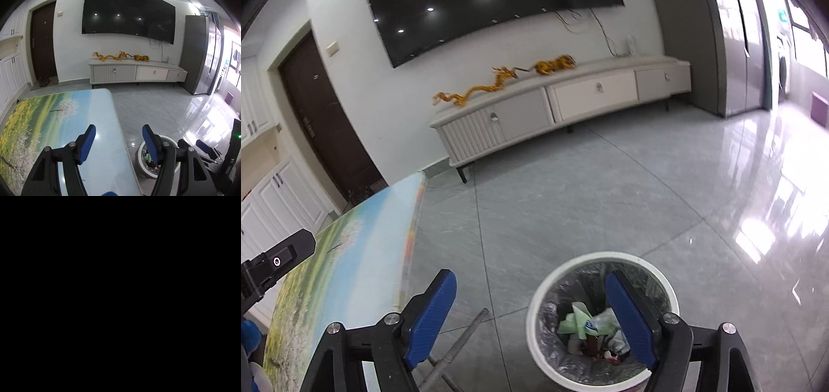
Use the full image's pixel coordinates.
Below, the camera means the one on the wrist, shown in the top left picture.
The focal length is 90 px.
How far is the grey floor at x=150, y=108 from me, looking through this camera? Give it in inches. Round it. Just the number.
41
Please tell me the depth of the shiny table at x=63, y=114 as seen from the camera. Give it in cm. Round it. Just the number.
29
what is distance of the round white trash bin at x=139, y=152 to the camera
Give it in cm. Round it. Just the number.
39
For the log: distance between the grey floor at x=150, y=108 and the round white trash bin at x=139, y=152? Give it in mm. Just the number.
740
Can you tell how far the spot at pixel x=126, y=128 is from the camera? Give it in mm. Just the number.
811
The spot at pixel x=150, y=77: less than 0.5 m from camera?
No
